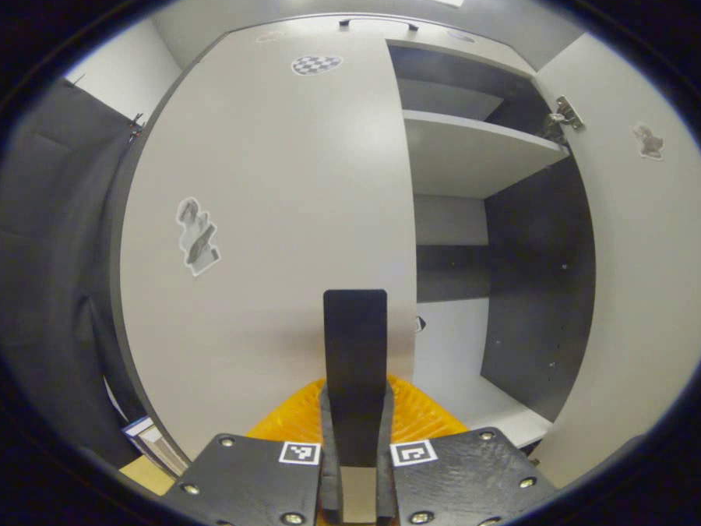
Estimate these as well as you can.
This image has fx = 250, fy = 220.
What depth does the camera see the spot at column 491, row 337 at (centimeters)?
43.6
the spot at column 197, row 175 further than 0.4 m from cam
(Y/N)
N
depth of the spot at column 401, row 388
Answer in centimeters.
12.1
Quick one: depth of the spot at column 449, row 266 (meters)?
0.462
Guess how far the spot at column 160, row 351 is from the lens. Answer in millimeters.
153
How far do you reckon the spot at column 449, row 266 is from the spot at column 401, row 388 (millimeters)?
386
